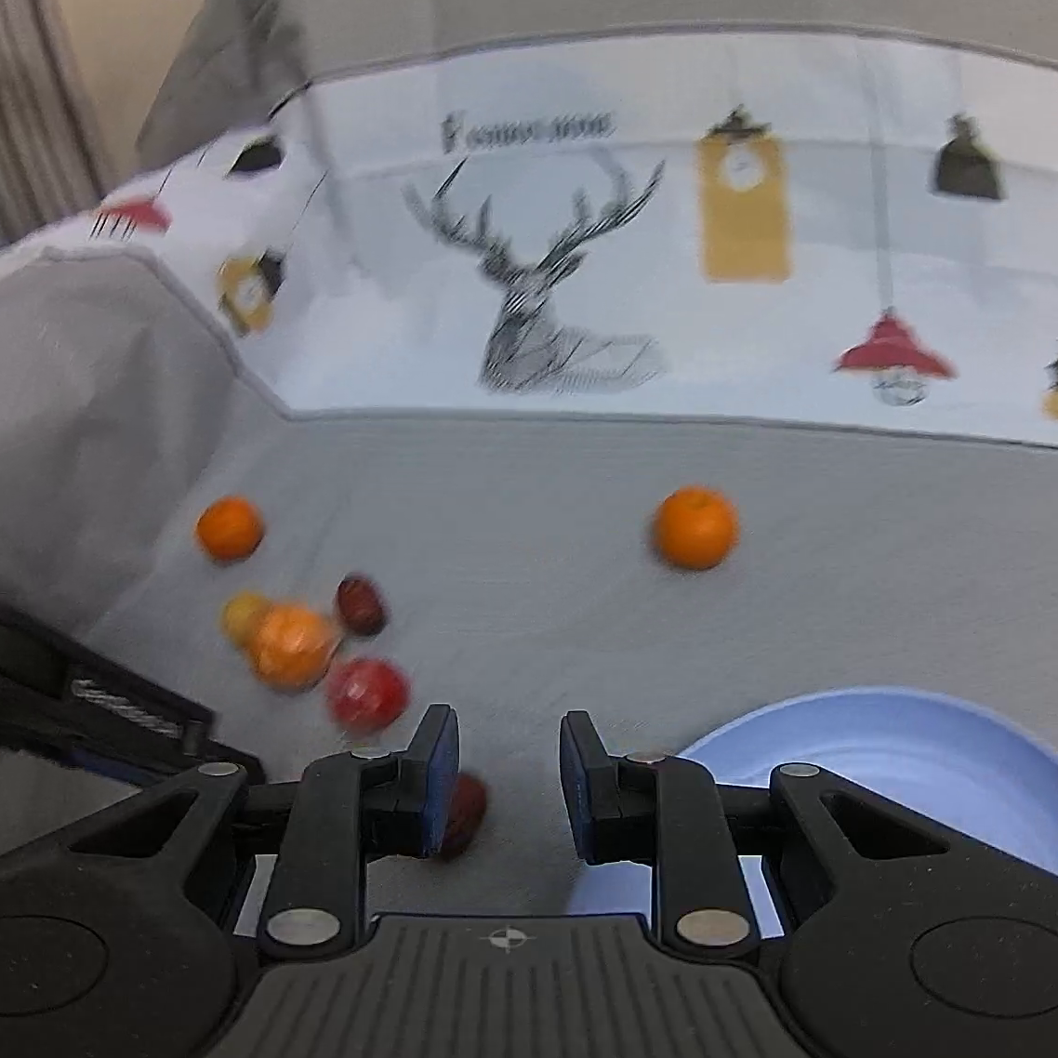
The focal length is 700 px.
> which way does the blue plate at pixel [942, 755] need to move to get to the orange at pixel [694, 529]? left or right?
1) right
2) left
2
> In the picture, would the blue plate at pixel [942, 755] be moved right or left to get to the red fruit at pixel [368, 688]?
1) right
2) left
2
> If the robot picked up the blue plate at pixel [942, 755] and carried it to the orange at pixel [694, 529], would that object end up farther from the camera or closer to it than where it started?
1) closer
2) farther
2
> In the wrist camera image, which vertical direction is the red fruit at pixel [368, 688] from the orange at pixel [694, 529]? Choose down or up.
1) up
2) down
2
